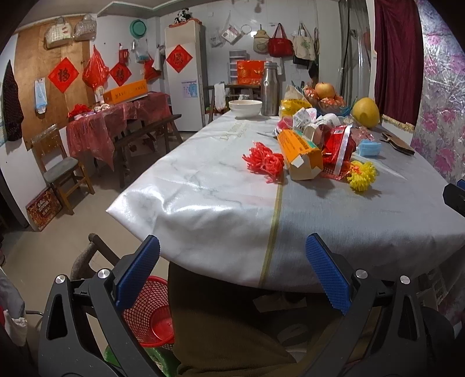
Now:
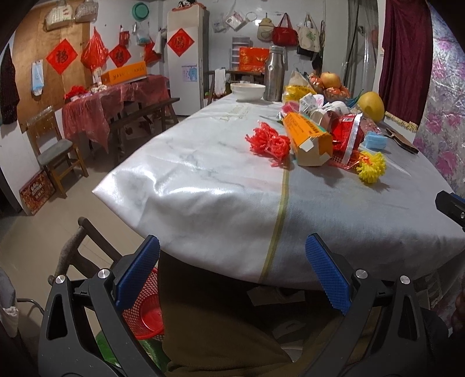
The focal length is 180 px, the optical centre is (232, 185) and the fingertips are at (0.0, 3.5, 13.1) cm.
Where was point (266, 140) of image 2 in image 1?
[261, 159]
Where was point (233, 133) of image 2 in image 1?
[232, 152]
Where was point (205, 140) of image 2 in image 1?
[207, 161]
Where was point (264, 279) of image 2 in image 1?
[263, 284]
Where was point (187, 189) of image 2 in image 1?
[191, 207]
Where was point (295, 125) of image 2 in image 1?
[287, 142]
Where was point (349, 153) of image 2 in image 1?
[339, 165]
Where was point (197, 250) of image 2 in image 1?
[202, 260]
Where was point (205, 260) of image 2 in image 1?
[210, 269]
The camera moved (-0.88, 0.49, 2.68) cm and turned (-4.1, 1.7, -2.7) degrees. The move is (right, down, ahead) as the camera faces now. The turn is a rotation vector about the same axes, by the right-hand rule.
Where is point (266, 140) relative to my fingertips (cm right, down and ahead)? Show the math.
Same point in image 1: (261, 159)
Lens distortion: small
Corrected for the turn = (261, 159) rotated by (4.1, -1.7, 2.7) degrees = (257, 147)
Shift in x = 257 − 266 = -9 px, too small to triangulate
Depth by eye ≈ 25.0 cm
Right of the camera ≈ 4.8 cm
Down from the camera ≈ -6.5 cm
From the fingertips = (right, down, depth) − fingertips = (4.8, -6.5, 25.0) − (0.0, 3.5, 13.1) = (4.8, -10.0, 11.9) cm
Between the fingers? no
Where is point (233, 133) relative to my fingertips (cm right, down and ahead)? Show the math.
Same point in image 1: (232, 152)
Lens distortion: small
Corrected for the turn = (232, 152) rotated by (4.1, -1.7, 2.7) degrees = (229, 138)
Shift in y = 138 − 133 = 5 px, too small to triangulate
Depth by eye ≈ 31.9 cm
Right of the camera ≈ 0.0 cm
Down from the camera ≈ -9.6 cm
From the fingertips = (right, down, depth) − fingertips = (0.0, -9.6, 31.9) − (0.0, 3.5, 13.1) = (0.0, -13.1, 18.8) cm
Between the fingers? no
